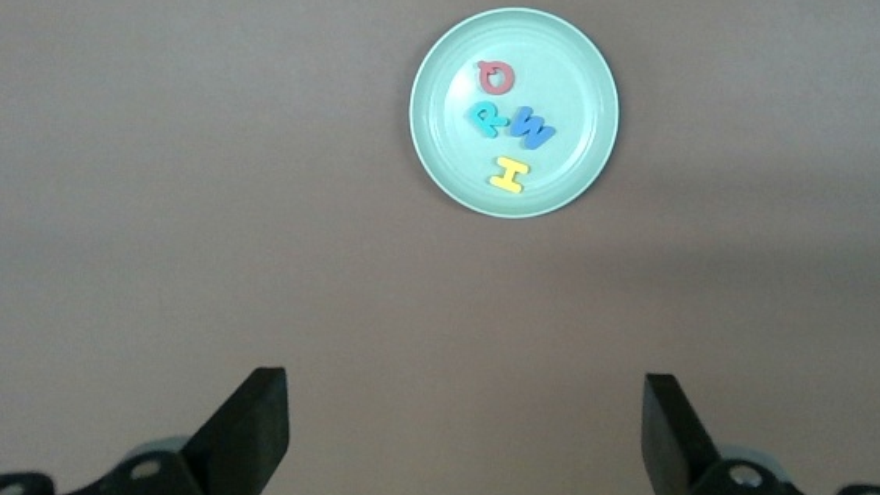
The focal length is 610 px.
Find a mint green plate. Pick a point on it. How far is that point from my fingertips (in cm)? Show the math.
Where the fingertips would meet: pixel (466, 404), depth ~ 16.4 cm
Mint green plate: pixel (564, 81), depth ~ 59.4 cm
Forward = object depth - fingertip depth = 59.4 - 16.4 = 43.0 cm
Right of the fingertips ~ 6.9 cm
Down from the fingertips ~ -15.4 cm
Total distance = sqrt(forward**2 + right**2 + down**2) = sqrt(43.0**2 + 6.9**2 + (-15.4)**2) = 46.2 cm
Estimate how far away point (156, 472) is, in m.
0.103
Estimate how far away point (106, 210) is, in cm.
60.8
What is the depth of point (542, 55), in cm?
59.1
